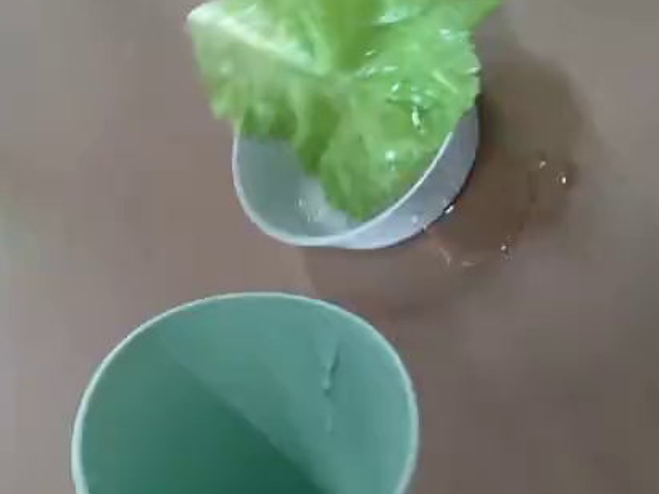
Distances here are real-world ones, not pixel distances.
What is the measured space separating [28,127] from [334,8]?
389mm

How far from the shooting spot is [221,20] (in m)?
0.315

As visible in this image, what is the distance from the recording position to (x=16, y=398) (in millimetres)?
441

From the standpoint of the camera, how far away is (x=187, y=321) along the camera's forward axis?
0.135 metres

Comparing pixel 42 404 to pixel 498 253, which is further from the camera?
pixel 42 404

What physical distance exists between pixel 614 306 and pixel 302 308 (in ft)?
0.494

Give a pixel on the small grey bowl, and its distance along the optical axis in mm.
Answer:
(402, 227), 274 mm

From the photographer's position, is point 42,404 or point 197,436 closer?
point 197,436

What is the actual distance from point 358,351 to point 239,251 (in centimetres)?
23.1

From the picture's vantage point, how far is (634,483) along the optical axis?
21.3 centimetres

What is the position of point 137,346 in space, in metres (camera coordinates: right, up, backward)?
(-0.041, -0.022, -0.131)

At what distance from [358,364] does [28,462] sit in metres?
0.373

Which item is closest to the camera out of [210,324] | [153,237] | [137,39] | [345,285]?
[210,324]

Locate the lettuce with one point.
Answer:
(344,74)

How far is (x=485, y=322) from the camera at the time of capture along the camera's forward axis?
0.261 meters

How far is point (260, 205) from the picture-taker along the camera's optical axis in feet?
0.964

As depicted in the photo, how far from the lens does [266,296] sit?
0.444 feet

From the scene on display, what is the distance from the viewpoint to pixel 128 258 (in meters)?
0.412

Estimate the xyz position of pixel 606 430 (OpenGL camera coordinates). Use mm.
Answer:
(99, -66, -223)
